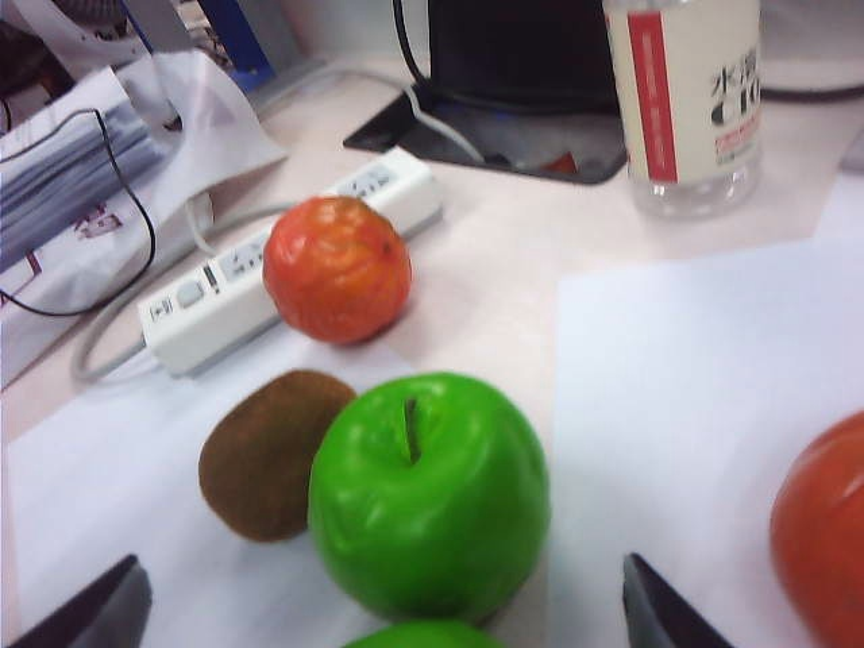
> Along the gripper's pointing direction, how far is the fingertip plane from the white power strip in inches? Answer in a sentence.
Along the tool axis, the white power strip sits beyond the tool tip by 9.4 in.
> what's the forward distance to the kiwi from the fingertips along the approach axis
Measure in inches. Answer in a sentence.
Along the gripper's pointing direction, the kiwi lies ahead of the fingertips by 4.2 in.
